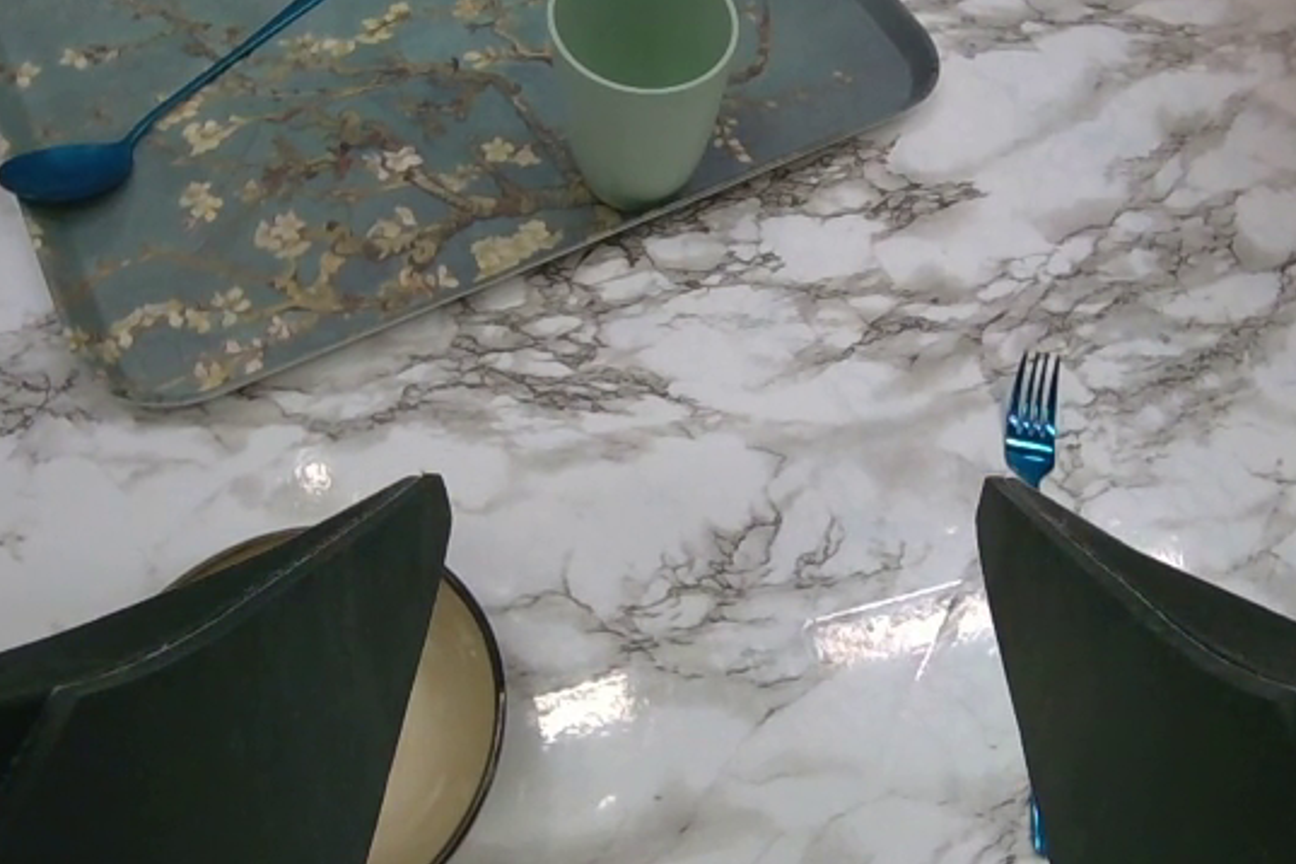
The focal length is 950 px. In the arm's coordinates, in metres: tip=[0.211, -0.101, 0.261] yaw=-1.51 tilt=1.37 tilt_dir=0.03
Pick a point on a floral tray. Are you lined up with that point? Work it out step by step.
Floral tray: pixel (377, 167)
Spot straight below the gripper: (666, 733)
Gap right in the picture ≈ -0.152 m
Gap up in the picture ≈ 0.262 m
Picture right, in the arm's axes = (cos(yaw), sin(yaw)) = (cos(-1.51), sin(-1.51)) = (0.061, -0.998)
Picture up, in the arm's axes = (-sin(yaw), cos(yaw)) = (0.998, 0.061)
Move = gap right × picture right + gap up × picture up = -0.152 × (0.061, -0.998) + 0.262 × (0.998, 0.061) = (0.252, 0.168) m
New position = tip + move = (0.211, -0.101) + (0.252, 0.168) = (0.463, 0.067) m
Distance to move = √(0.252² + 0.168²) = 0.303 m
Lined up (within 0.02 m)? 0.303 ≥ 0.02, so no
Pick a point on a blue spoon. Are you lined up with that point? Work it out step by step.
Blue spoon: pixel (51, 177)
Spot straight below the gripper: (666, 733)
Gap right in the picture ≈ -0.285 m
Gap up in the picture ≈ 0.228 m
Picture right, in the arm's axes = (cos(yaw), sin(yaw)) = (cos(-1.51), sin(-1.51)) = (0.061, -0.998)
Picture up, in the arm's axes = (-sin(yaw), cos(yaw)) = (0.998, 0.061)
Move = gap right × picture right + gap up × picture up = -0.285 × (0.061, -0.998) + 0.228 × (0.998, 0.061) = (0.210, 0.298) m
New position = tip + move = (0.211, -0.101) + (0.210, 0.298) = (0.421, 0.197) m
Distance to move = √(0.210² + 0.298²) = 0.365 m
Lined up (within 0.02 m)? 0.365 ≥ 0.02, so no
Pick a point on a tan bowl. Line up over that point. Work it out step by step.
Tan bowl: pixel (452, 722)
Spot straight below the gripper: (666, 733)
Gap right in the picture ≈ -0.080 m
Gap up in the picture ≈ 0.002 m
Picture right, in the arm's axes = (cos(yaw), sin(yaw)) = (cos(-1.51), sin(-1.51)) = (0.061, -0.998)
Picture up, in the arm's axes = (-sin(yaw), cos(yaw)) = (0.998, 0.061)
Move = gap right × picture right + gap up × picture up = -0.080 × (0.061, -0.998) + 0.002 × (0.998, 0.061) = (-0.003, 0.080) m
New position = tip + move = (0.211, -0.101) + (-0.003, 0.080) = (0.208, -0.021) m
Distance to move = √((-0.003)² + 0.080²) = 0.080 m
Lined up before moving (within 0.02 m)? 0.080 ≥ 0.02, so no
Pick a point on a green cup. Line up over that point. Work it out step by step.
Green cup: pixel (640, 20)
Spot straight below the gripper: (666, 733)
Gap right in the picture ≈ -0.024 m
Gap up in the picture ≈ 0.289 m
Picture right, in the arm's axes = (cos(yaw), sin(yaw)) = (cos(-1.51), sin(-1.51)) = (0.061, -0.998)
Picture up, in the arm's axes = (-sin(yaw), cos(yaw)) = (0.998, 0.061)
Move = gap right × picture right + gap up × picture up = -0.024 × (0.061, -0.998) + 0.289 × (0.998, 0.061) = (0.287, 0.042) m
New position = tip + move = (0.211, -0.101) + (0.287, 0.042) = (0.498, -0.059) m
Distance to move = √(0.287² + 0.042²) = 0.290 m
Lined up before moving (within 0.02 m)? 0.290 ≥ 0.02, so no
